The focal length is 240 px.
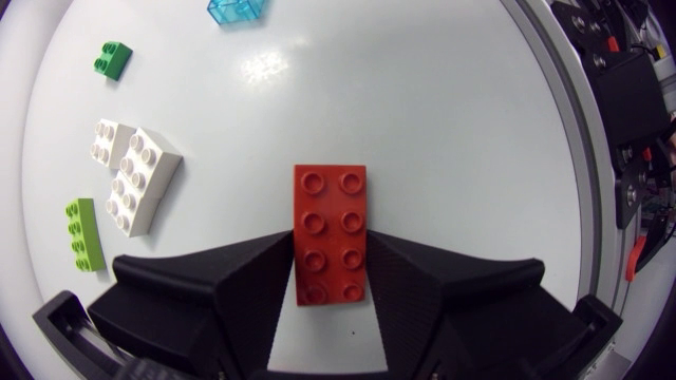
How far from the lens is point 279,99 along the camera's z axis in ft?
0.402

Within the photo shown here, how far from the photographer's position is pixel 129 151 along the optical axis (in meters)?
0.110

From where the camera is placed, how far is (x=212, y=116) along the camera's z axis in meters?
0.126

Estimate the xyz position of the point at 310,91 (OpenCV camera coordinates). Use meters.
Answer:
(-0.009, -0.042, 0.121)

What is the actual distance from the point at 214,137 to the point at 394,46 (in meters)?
0.114

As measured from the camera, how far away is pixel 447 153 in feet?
0.370

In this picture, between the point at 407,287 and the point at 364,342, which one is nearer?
the point at 407,287

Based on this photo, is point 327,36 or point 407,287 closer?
point 407,287

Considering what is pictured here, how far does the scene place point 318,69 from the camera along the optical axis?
12.2cm

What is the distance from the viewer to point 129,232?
0.107 m

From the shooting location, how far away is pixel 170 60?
133mm

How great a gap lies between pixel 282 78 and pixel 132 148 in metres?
0.098

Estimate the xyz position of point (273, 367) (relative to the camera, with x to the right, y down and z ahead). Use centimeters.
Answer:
(-3.4, 12.5, 11.2)

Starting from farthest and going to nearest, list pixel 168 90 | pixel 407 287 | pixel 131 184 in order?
pixel 168 90, pixel 131 184, pixel 407 287

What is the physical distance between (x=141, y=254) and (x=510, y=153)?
24.9 centimetres

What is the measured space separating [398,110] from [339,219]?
6.2 centimetres

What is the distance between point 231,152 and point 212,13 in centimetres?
9.6

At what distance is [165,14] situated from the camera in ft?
0.459

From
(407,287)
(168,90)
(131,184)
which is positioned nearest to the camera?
(407,287)

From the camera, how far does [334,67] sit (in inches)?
4.77

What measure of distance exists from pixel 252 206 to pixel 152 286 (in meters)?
0.084

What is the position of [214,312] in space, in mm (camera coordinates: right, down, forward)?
(-22, 27, 37)

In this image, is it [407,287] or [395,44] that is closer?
[407,287]
